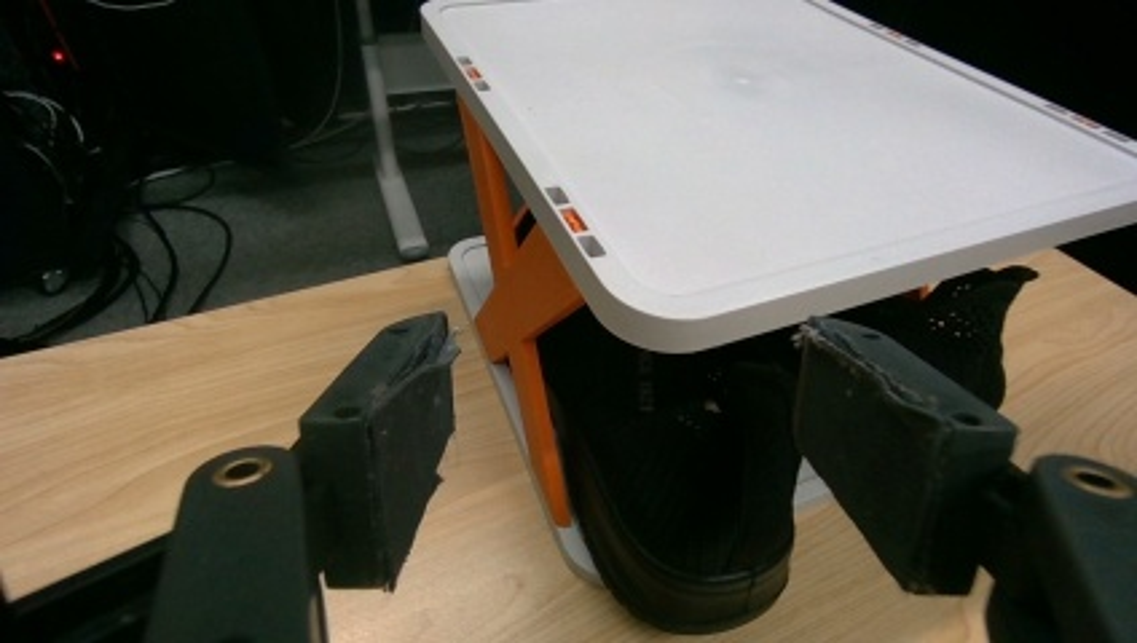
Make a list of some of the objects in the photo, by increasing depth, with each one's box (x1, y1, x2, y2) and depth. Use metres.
- black shoe: [539, 311, 799, 632], 0.229 m
- black shoe: [834, 265, 1038, 407], 0.243 m

